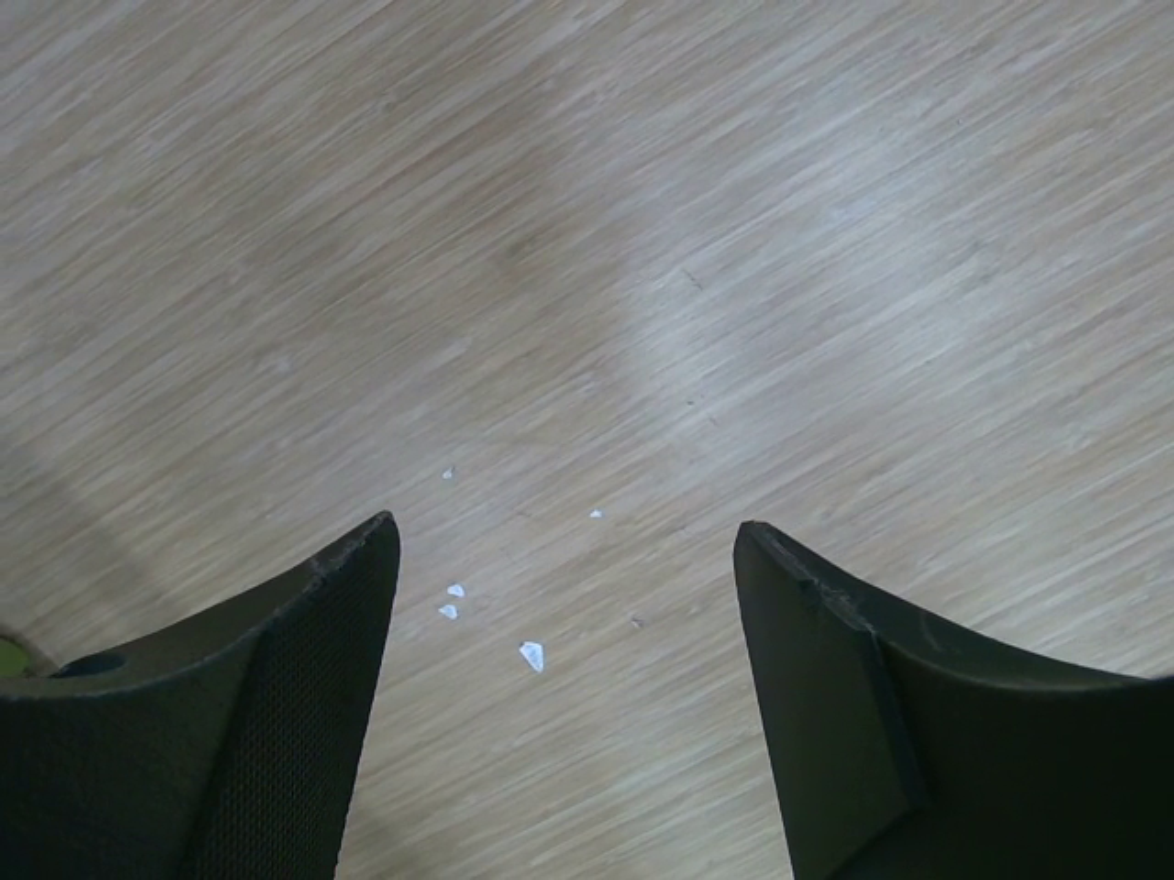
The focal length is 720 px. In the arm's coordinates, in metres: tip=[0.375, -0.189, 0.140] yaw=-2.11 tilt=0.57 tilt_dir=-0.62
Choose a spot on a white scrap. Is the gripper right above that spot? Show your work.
White scrap: at (532, 649)
Spot straight below the gripper: (559, 390)
Offset right in the picture ≈ -0.013 m
Offset up in the picture ≈ -0.115 m
Picture right, in the arm's axes = (cos(yaw), sin(yaw)) = (cos(-2.11), sin(-2.11)) = (-0.513, -0.858)
Picture up, in the arm's axes = (-sin(yaw), cos(yaw)) = (0.858, -0.513)
Move = offset right × picture right + offset up × picture up = -0.013 × (-0.513, -0.858) + (-0.115) × (0.858, -0.513) = (-0.092, 0.070) m
New position = tip + move = (0.375, -0.189) + (-0.092, 0.070) = (0.283, -0.119) m
Distance to move = √((-0.092)² + 0.070²) = 0.116 m
Lined up (within 0.02 m)? 0.116 ≥ 0.02, so no
